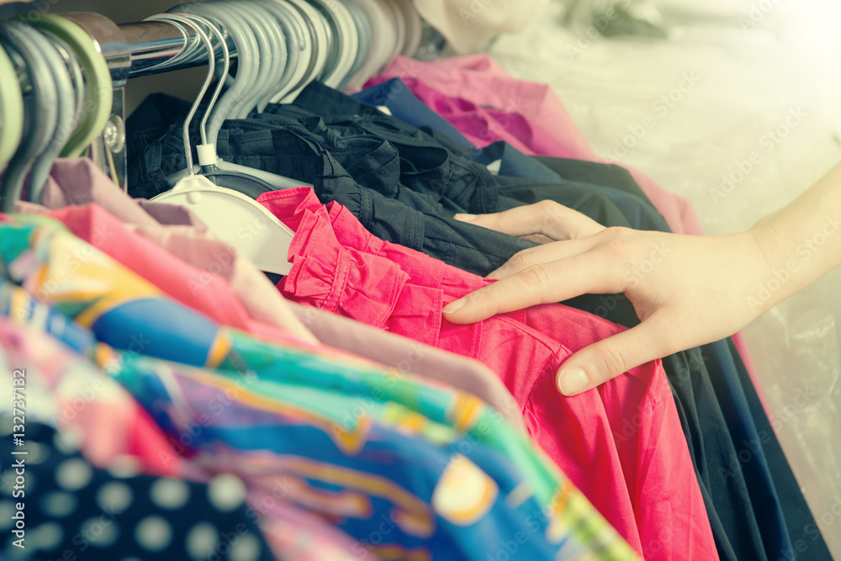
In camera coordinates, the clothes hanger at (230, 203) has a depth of 38.5 cm.
